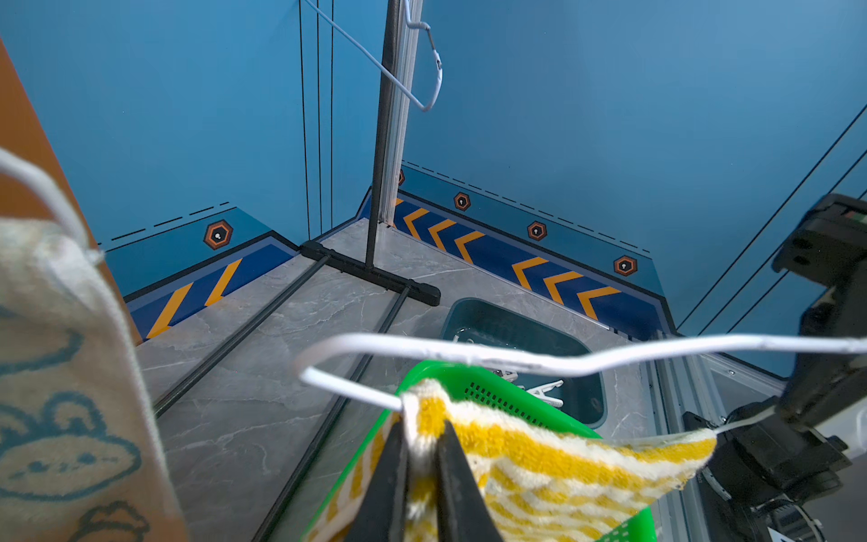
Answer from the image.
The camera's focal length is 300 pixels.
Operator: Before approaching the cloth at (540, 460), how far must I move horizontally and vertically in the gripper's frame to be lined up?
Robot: You'd move 47 millimetres right and 34 millimetres down.
